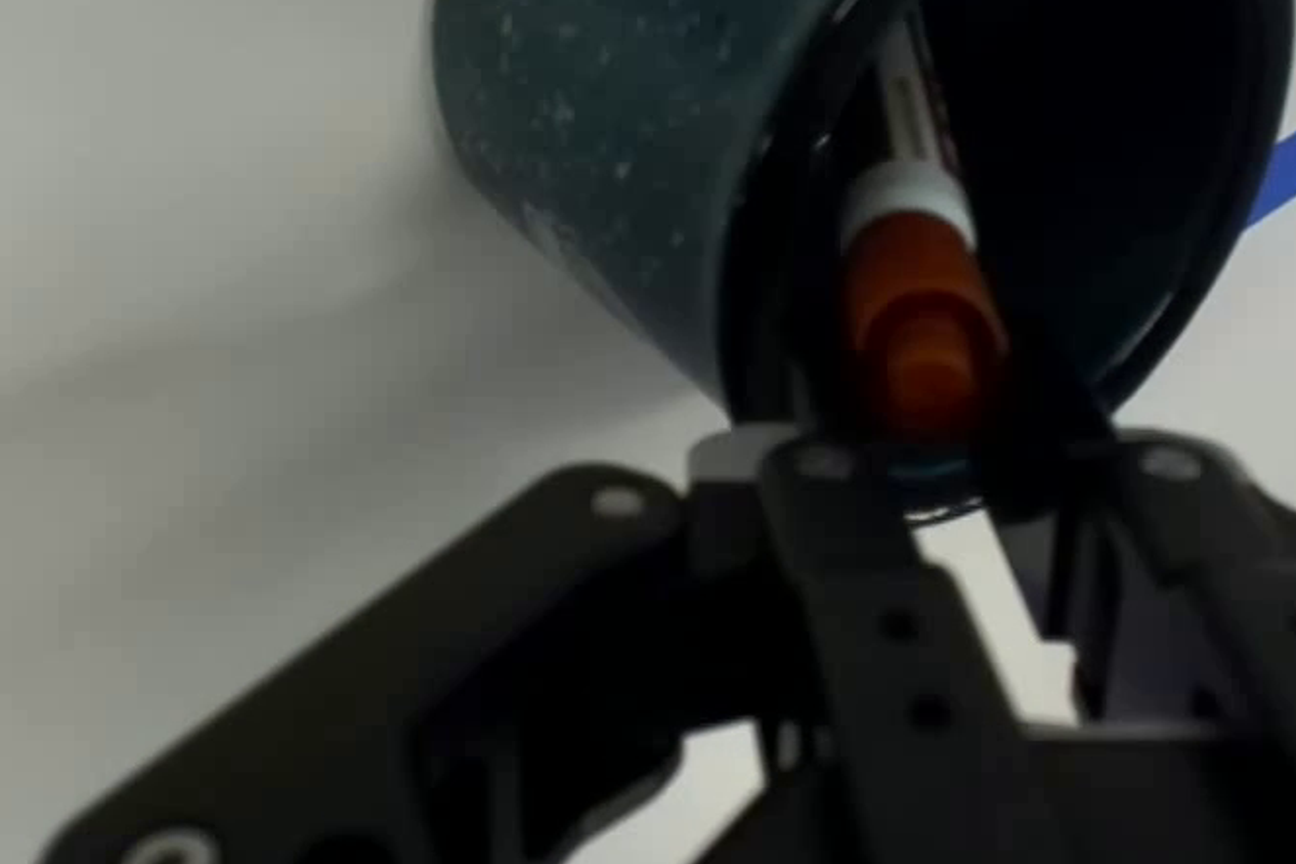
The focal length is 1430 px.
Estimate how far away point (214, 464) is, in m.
0.242
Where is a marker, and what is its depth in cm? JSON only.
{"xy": [927, 341], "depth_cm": 15.7}
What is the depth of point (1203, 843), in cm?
8.6
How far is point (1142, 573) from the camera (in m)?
0.110
